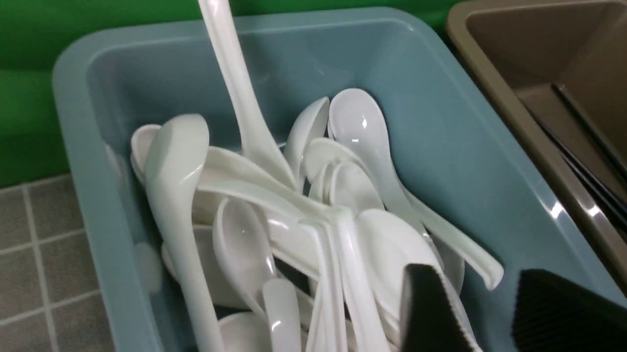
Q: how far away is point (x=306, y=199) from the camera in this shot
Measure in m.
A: Around 0.234 m.
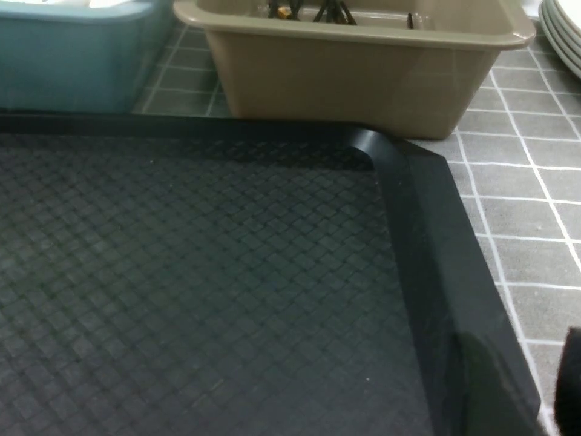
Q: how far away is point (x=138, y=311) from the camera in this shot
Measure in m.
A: Around 0.271 m.
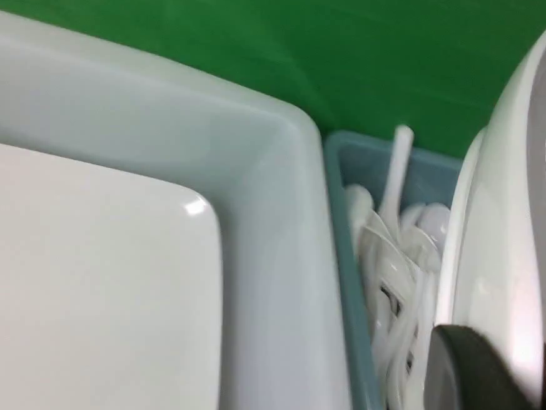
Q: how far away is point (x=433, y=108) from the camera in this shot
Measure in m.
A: Around 0.531 m.
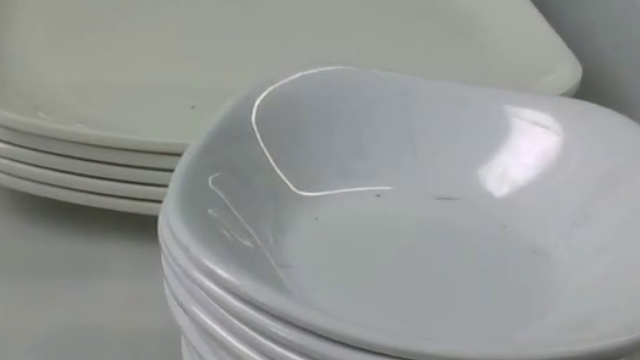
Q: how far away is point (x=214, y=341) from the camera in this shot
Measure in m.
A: Around 0.267 m.
